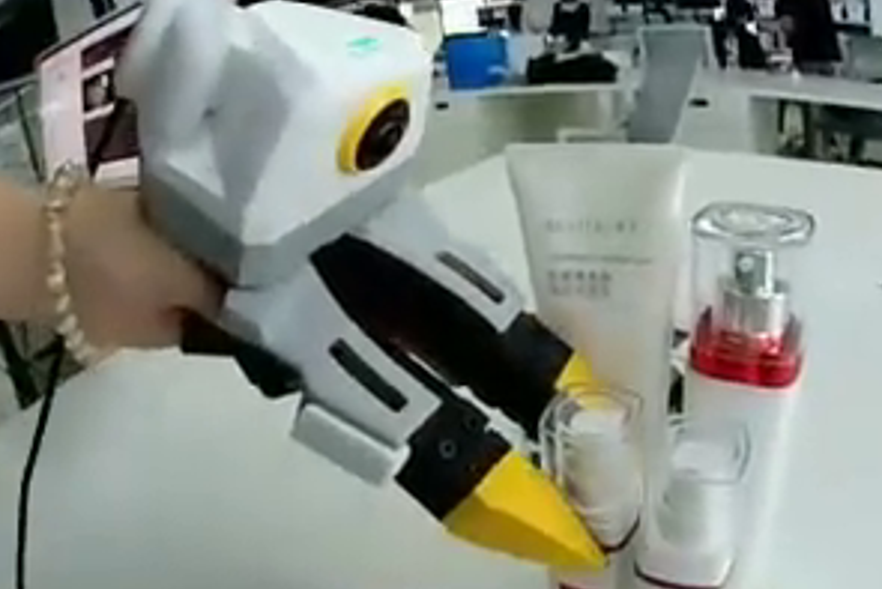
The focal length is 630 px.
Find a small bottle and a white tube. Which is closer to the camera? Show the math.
Small bottle: at (692, 527), depth ≈ 15.8 cm
White tube: at (599, 204), depth ≈ 19.6 cm
Comparison: 15.8 < 19.6
Closer to the camera: small bottle
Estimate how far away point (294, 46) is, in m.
0.133
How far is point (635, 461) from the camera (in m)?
0.175
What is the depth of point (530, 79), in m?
2.593
